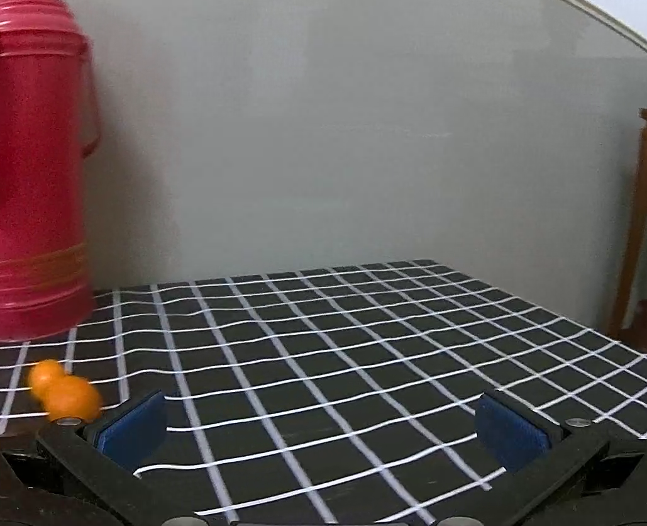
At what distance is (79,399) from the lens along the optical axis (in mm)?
255

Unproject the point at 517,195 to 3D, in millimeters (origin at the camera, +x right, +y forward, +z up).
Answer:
(357, 810, 125)

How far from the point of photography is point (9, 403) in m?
0.275

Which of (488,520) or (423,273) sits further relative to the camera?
(423,273)

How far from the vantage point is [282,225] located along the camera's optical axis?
0.622 meters

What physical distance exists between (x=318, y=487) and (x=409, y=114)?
56.6cm

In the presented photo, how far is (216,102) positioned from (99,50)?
0.162 meters

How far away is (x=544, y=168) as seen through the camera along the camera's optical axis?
2.723ft

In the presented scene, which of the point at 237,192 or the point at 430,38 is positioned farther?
the point at 430,38

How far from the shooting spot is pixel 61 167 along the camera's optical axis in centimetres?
37.8

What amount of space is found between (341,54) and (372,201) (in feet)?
0.706

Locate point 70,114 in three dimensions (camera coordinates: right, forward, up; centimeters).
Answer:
(-23.4, 37.7, 13.9)

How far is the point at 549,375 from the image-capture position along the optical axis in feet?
1.216

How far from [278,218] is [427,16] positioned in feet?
1.278

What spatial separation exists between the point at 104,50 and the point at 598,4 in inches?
40.60

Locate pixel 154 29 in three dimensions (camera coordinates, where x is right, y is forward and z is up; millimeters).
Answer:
(-201, 489, 281)

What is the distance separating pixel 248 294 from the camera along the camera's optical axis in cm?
53.6

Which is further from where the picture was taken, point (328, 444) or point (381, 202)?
point (381, 202)

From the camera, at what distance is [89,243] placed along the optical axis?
1.691ft

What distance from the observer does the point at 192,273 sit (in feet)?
1.911

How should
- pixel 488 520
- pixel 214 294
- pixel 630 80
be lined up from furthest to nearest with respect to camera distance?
pixel 630 80 → pixel 214 294 → pixel 488 520

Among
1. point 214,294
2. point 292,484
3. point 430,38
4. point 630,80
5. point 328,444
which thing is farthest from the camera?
point 630,80

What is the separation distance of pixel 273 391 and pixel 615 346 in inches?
14.09
